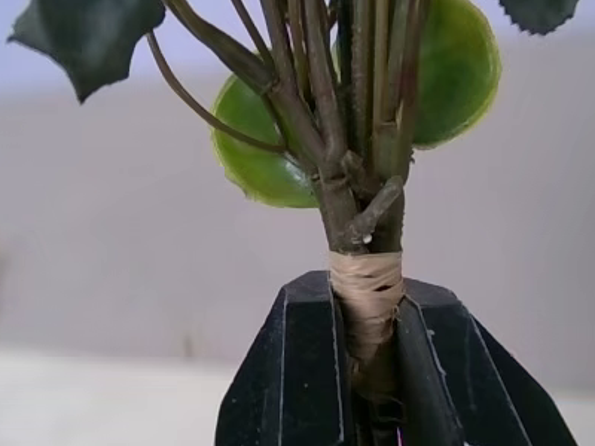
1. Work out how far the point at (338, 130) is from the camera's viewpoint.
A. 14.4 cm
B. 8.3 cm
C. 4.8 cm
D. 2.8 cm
B
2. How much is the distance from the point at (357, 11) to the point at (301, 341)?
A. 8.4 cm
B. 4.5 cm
B
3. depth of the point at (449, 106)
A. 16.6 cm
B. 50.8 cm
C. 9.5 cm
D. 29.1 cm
C
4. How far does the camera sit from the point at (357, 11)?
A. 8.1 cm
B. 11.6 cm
A
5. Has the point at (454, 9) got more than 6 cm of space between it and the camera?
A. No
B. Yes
B
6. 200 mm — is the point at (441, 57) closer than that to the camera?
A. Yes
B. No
A
